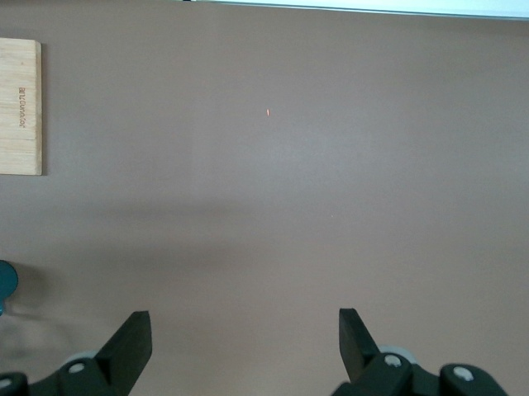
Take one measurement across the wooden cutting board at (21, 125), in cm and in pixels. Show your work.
Real size ≈ 23.3 cm
Endpoints: (21, 40), (21, 174)
Size in pixels = 174 − 40 = 134 px
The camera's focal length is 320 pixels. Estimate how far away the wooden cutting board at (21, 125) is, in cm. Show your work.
Depth = focal length × real size ÷ size in pixels = 320 × 23.3 ÷ 134 = 55.6 cm
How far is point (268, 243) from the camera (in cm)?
61.1
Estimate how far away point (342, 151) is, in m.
0.60
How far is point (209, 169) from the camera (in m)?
0.59
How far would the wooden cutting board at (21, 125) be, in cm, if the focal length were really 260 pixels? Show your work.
Depth = focal length × real size ÷ size in pixels = 260 × 23.3 ÷ 134 = 45.2 cm
